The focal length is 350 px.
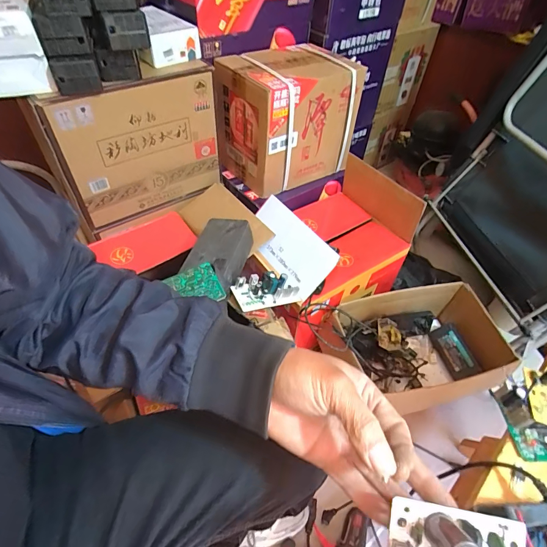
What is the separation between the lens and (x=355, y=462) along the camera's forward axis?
281mm

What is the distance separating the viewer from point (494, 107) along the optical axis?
990mm

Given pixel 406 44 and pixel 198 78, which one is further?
pixel 406 44

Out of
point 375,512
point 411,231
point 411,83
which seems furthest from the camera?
point 411,83

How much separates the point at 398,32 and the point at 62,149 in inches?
41.84

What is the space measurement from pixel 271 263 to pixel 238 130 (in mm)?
357

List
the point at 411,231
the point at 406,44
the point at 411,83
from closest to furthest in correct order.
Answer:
1. the point at 411,231
2. the point at 406,44
3. the point at 411,83

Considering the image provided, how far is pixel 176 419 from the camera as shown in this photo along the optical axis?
0.41 meters

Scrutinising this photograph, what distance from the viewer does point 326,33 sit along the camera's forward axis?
926mm

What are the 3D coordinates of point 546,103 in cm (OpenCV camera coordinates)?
(66.5, -41.4, 84.7)

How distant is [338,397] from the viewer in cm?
25.0

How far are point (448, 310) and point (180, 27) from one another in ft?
3.30

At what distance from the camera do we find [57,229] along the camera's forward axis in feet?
0.97

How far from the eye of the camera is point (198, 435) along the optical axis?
1.245 feet

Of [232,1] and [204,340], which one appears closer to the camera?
[204,340]

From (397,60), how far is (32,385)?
1405 millimetres

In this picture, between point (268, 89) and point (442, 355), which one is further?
point (442, 355)

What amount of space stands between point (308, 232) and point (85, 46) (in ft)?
1.82

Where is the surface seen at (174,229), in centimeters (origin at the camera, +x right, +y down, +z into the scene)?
(-27.4, -12.2, 95.9)

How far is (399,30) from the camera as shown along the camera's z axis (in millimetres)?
1108

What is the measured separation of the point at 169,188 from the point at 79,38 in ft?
1.21

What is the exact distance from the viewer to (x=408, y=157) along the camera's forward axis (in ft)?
4.54

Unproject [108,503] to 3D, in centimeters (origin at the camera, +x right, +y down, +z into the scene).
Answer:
(-16.8, 23.5, 35.5)
